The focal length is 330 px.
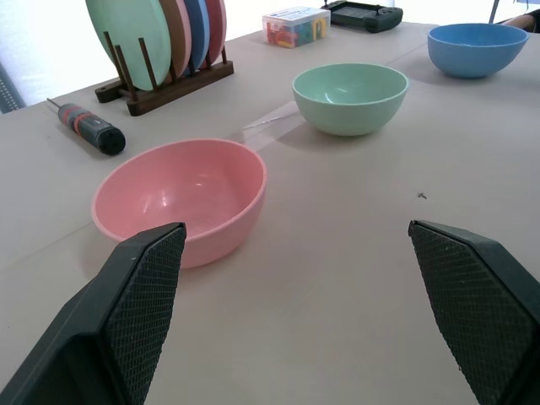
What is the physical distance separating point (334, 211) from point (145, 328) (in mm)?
242

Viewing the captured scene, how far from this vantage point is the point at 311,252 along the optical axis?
0.264 m

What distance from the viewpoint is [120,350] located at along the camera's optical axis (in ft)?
0.200

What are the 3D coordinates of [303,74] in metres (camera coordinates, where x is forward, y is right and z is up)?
(0.417, 0.043, 0.165)

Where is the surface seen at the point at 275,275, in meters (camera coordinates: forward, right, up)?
(0.250, 0.005, -0.053)

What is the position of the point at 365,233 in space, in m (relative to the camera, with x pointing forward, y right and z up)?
(0.274, 0.079, -0.023)

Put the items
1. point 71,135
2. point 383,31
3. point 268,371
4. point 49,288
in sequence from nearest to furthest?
point 268,371
point 49,288
point 71,135
point 383,31

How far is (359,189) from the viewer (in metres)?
0.318

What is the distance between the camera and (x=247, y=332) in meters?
0.220

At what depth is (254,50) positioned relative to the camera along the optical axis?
722 mm

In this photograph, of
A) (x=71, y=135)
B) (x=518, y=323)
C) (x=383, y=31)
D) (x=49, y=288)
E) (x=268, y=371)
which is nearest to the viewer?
(x=518, y=323)

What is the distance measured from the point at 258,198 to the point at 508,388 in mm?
187

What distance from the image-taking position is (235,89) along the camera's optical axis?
0.557 metres

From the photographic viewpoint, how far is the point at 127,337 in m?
0.064

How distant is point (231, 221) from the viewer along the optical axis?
0.223 metres

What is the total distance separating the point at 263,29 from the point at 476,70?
0.460 metres

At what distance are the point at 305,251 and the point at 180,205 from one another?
12.5 cm

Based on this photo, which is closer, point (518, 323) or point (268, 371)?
point (518, 323)

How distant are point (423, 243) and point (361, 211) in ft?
0.664

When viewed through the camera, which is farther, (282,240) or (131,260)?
(282,240)

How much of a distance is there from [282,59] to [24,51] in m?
0.519

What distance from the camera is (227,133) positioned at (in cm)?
43.6

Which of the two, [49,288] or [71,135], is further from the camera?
[71,135]
